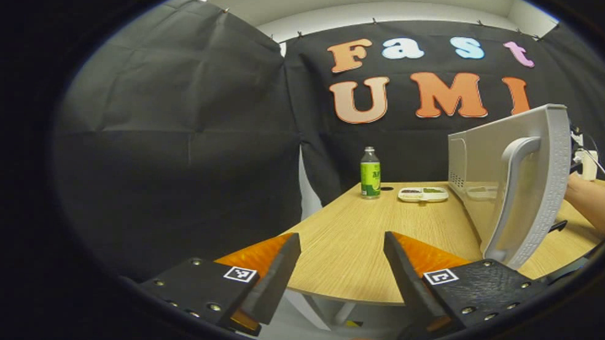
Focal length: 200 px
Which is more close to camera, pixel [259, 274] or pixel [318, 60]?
Pixel [259, 274].
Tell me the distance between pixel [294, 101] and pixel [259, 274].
44.2 in.
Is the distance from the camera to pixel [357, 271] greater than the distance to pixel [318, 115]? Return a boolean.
False
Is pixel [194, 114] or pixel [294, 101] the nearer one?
Pixel [194, 114].
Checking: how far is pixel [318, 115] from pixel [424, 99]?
22.7 in.
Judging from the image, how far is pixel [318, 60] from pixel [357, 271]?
45.0 in.
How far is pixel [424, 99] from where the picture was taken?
28.5 in.
